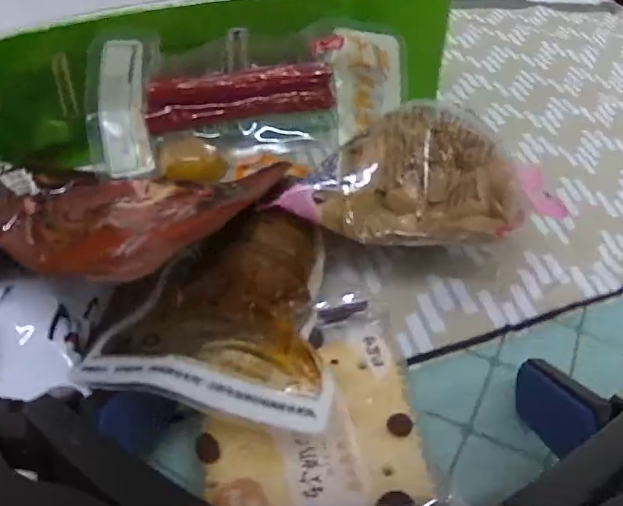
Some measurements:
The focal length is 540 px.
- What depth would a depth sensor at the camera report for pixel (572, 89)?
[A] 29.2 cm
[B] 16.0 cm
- [A] 29.2 cm
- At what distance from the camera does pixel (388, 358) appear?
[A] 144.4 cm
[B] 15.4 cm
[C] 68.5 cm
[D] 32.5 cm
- [B] 15.4 cm
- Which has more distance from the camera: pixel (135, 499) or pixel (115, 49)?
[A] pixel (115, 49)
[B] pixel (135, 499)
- [A] pixel (115, 49)
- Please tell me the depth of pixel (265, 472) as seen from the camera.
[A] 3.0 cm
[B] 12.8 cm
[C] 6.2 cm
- [B] 12.8 cm
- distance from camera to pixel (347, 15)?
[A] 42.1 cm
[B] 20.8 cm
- [B] 20.8 cm
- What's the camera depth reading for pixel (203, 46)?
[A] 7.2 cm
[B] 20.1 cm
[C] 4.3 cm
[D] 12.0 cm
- [B] 20.1 cm
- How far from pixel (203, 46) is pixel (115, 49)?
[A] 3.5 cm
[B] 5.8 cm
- [A] 3.5 cm
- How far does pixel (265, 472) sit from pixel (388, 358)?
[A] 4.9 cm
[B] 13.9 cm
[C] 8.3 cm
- [A] 4.9 cm
